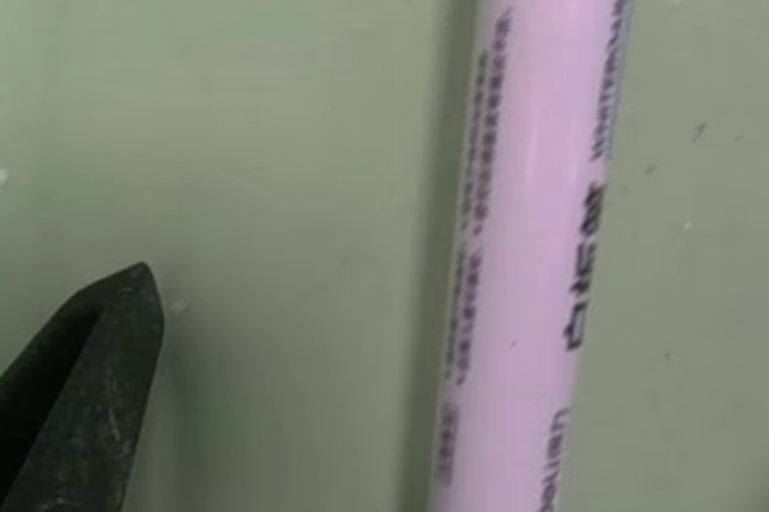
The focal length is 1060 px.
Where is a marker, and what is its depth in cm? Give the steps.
Pixel: (533, 242)
Opposite edges: (453, 290), (588, 308)
Size in pixels = sqrt((588 - 453)^2 + (308 - 290)^2) = 136 px
True size ≈ 1.5 cm
Distance = focal length * true size / size in pixels = 1060 * 1.5 / 136 = 11.7 cm
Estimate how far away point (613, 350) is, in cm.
12.9
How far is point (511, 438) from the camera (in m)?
0.117
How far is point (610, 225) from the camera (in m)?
0.125
